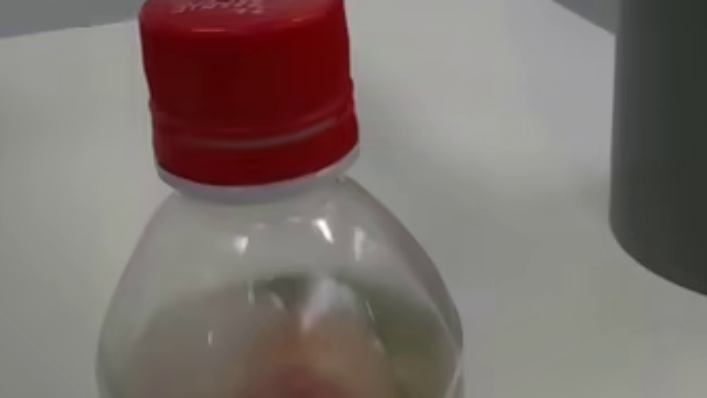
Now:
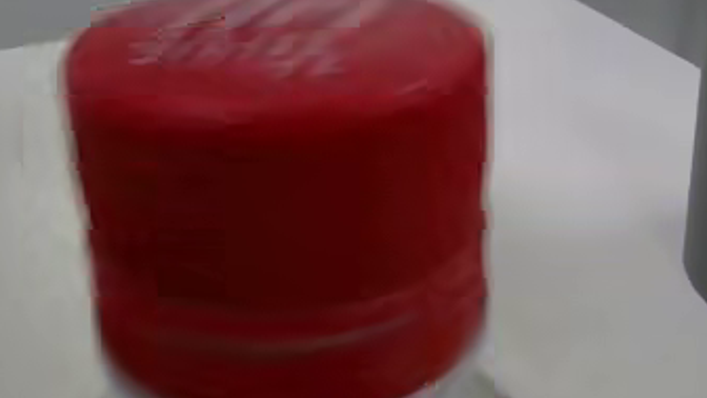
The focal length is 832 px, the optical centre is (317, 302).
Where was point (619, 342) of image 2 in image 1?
[547, 283]
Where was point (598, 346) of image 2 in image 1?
[529, 286]
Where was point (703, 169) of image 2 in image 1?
[619, 135]
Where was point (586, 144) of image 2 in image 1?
[534, 120]
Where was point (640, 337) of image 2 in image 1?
[565, 279]
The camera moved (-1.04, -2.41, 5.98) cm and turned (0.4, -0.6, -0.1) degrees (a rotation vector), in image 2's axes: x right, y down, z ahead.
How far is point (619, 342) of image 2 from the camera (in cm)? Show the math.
Same point in image 1: (547, 283)
Lens distortion: small
Without the rotation = (547, 283) rotated by (-0.4, 0.6, 0.1) degrees = (556, 289)
Shift in x = 556 - 619 = -63 px
Pixels from centre = 556 - 317 = 239 px
Depth = (focal length * move right - pixels from centre * move ahead) / shift = (832 * (-1.04) - 239 * 5.98) / (-63) = (-865.28 - 1429.22) / (-63) = -2294.5 / (-63) = 36.4 cm
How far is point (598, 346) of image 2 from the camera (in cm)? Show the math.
Same point in image 1: (529, 286)
Lens distortion: small
Without the rotation = (529, 286) rotated by (-0.4, 0.6, 0.1) degrees = (538, 292)
Shift in x = 538 - 598 = -60 px
Pixels from centre = 538 - 317 = 221 px
Depth = (focal length * move right - pixels from centre * move ahead) / shift = (832 * (-1.04) - 221 * 5.98) / (-60) = (-865.28 - 1321.58) / (-60) = -2186.86 / (-60) = 36.4 cm
